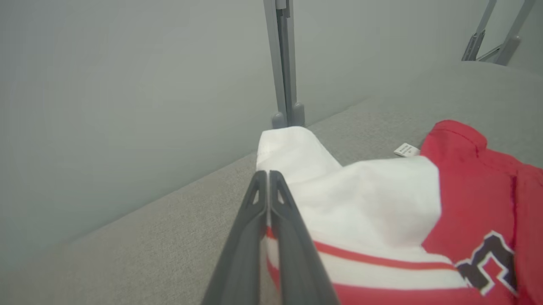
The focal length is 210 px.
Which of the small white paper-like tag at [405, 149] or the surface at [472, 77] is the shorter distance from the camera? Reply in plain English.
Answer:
The small white paper-like tag at [405, 149] is in front.
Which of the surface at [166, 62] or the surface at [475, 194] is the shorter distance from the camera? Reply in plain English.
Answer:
The surface at [475, 194] is in front.
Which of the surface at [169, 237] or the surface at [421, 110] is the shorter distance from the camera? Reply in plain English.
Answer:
The surface at [169, 237] is in front.
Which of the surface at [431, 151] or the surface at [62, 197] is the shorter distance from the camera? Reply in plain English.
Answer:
The surface at [431, 151] is in front.
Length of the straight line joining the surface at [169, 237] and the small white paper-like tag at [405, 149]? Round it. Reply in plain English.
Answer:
My estimate is 0.31 m.
